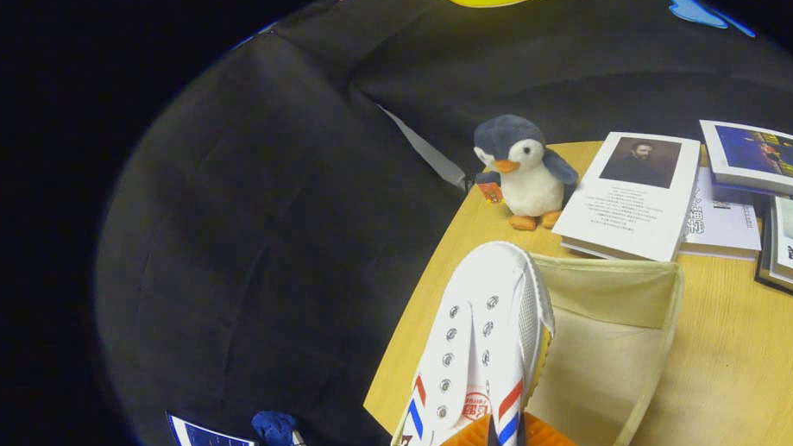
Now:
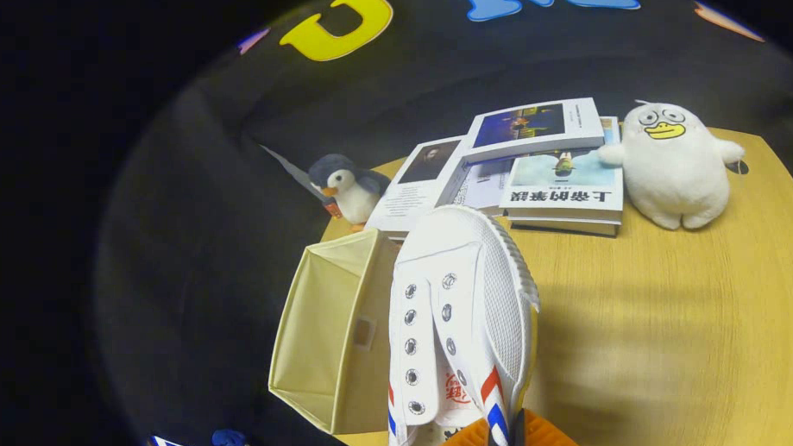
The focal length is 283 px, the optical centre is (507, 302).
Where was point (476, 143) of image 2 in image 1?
[730, 161]
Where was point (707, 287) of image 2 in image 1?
out of view
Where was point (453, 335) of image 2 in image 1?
moved
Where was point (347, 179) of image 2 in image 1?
[535, 155]
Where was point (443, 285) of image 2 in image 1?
moved
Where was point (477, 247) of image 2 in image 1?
moved
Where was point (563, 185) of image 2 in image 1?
out of view
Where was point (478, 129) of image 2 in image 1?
[719, 142]
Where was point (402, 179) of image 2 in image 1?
[605, 174]
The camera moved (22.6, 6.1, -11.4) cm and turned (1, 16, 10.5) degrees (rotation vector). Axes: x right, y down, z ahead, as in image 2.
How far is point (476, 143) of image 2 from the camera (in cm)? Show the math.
In image 1: (730, 161)
Lens distortion: too large to triangulate
Estimated depth ≈ 41.4 cm
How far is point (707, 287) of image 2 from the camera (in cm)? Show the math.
In image 1: out of view, so can't triangulate
Estimated depth ≈ 31.1 cm
